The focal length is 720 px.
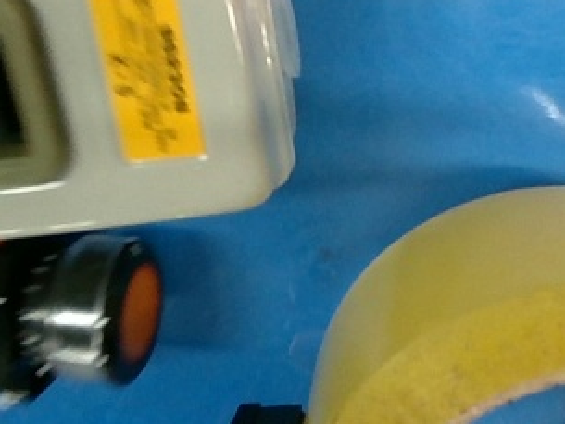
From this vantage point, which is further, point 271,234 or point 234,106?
point 271,234

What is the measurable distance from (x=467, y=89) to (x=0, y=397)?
0.427 feet

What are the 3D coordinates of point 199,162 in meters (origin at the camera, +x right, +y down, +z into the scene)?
(-0.014, -0.009, 0.129)

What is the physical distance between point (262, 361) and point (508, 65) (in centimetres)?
10.2

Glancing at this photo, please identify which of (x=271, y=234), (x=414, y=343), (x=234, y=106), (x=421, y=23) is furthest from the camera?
(x=271, y=234)

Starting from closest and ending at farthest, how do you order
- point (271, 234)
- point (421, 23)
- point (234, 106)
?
1. point (234, 106)
2. point (421, 23)
3. point (271, 234)

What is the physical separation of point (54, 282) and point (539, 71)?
0.12 m

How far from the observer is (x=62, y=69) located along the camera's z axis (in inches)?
4.89

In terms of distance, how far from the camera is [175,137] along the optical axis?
127mm

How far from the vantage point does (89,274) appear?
0.553 ft

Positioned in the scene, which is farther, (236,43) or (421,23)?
(421,23)

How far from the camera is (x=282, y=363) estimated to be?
20.0 centimetres

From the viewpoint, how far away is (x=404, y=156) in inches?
6.83

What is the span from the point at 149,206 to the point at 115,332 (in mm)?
47

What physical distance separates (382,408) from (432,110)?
3.32 inches

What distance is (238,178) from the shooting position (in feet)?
0.43

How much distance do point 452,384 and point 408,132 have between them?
3.18 inches

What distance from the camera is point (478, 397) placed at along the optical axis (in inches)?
4.07

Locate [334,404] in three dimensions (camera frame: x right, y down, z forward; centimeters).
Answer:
(0.8, 3.0, 11.3)

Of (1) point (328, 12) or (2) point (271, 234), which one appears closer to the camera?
(1) point (328, 12)

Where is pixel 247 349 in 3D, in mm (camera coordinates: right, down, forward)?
(-9, 37, 199)

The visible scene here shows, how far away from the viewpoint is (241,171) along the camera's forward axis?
129mm

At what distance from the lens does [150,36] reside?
0.12m
